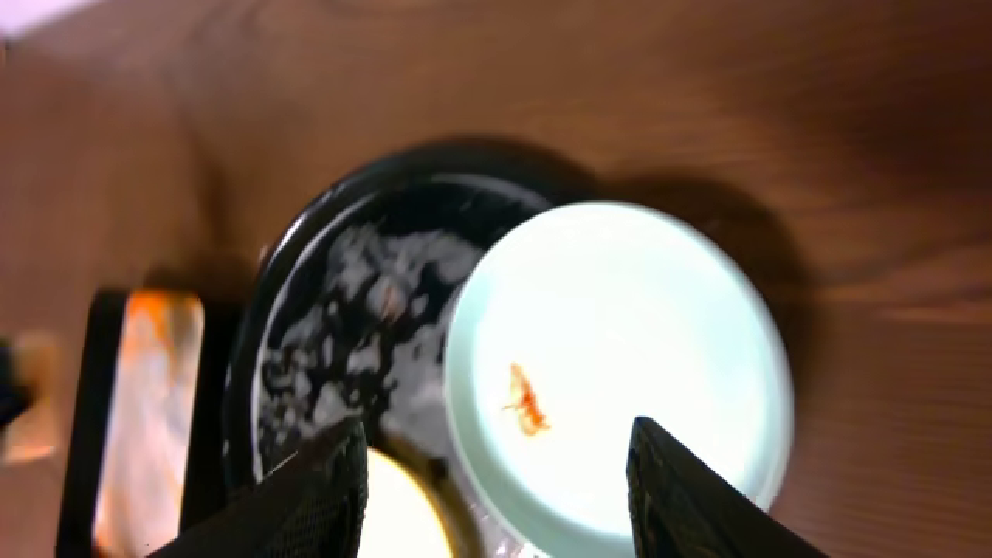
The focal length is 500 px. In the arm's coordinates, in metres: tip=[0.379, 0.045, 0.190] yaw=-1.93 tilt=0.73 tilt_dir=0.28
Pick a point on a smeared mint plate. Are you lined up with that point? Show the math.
Smeared mint plate: at (620, 372)
Spot straight below the gripper: (659, 390)
Error right in the image ≈ -0.020 m
Error up in the image ≈ 0.008 m
Image right, in the arm's axes = (cos(yaw), sin(yaw)) = (cos(-1.93), sin(-1.93)) = (-0.352, -0.936)
Image up, in the arm's axes = (-sin(yaw), cos(yaw)) = (0.936, -0.352)
Move = error right × image right + error up × image up = -0.020 × (-0.352, -0.936) + 0.008 × (0.936, -0.352) = (0.015, 0.016) m
New position = tip + move = (0.379, 0.045) + (0.015, 0.016) = (0.394, 0.061) m
Length of the move = √(0.015² + 0.016²) = 0.022 m
Lined up (within 0.02 m)? 0.022 ≥ 0.02, so no
